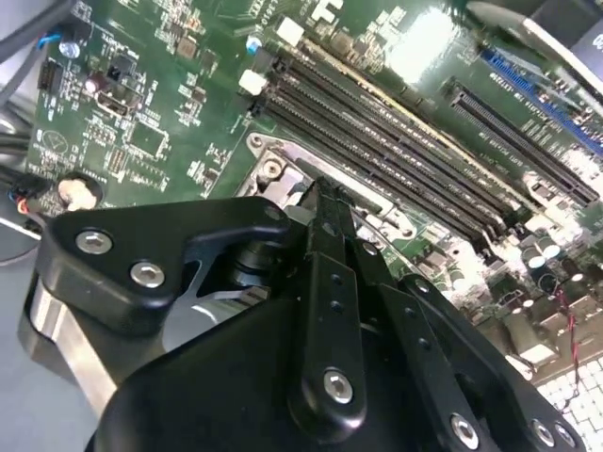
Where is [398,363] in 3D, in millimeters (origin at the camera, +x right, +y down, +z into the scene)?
(21, 30, 79)

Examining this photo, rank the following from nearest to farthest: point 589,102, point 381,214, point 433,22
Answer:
point 589,102
point 433,22
point 381,214

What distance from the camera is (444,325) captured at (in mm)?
104

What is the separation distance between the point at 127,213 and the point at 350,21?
114mm

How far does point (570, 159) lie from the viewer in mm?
172

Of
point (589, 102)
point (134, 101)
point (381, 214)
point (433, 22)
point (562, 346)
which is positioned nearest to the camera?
point (589, 102)

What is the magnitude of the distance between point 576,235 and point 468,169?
0.076m

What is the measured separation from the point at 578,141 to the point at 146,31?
0.194 m

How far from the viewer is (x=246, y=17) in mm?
146

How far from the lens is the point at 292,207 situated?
0.130 meters

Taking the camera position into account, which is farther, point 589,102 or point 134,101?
point 134,101

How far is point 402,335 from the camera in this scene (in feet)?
0.272

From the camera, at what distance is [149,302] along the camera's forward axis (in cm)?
6.6

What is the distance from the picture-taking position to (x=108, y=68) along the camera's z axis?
0.161 m

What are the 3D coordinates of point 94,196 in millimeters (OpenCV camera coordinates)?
(-108, -15, 197)

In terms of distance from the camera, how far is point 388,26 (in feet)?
0.475

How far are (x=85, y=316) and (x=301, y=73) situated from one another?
0.124 metres

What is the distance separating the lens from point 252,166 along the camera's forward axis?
18.5 cm

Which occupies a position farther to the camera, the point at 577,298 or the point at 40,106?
the point at 577,298

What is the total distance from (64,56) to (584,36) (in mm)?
186

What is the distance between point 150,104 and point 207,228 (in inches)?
4.25

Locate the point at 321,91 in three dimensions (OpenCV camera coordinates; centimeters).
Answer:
(0.9, -5.6, 15.8)

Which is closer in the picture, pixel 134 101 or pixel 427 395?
pixel 427 395
